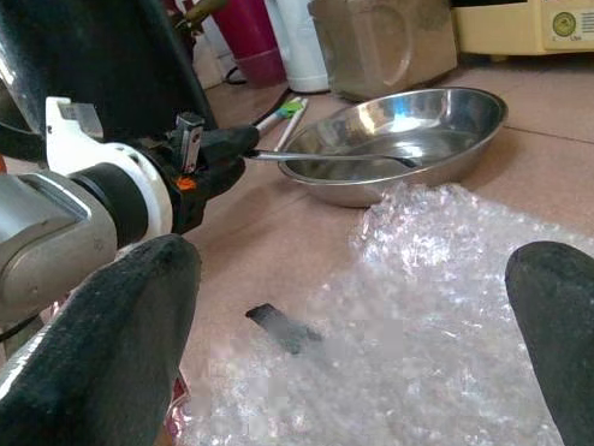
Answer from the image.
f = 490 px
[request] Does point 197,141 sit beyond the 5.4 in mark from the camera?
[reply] Yes
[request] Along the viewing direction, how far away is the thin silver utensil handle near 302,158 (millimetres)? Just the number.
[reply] 349
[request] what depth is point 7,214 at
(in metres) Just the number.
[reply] 0.206
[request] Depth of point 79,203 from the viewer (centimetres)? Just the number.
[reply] 23.6
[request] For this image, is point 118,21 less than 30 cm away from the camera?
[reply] No
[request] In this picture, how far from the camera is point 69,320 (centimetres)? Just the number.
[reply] 6.5
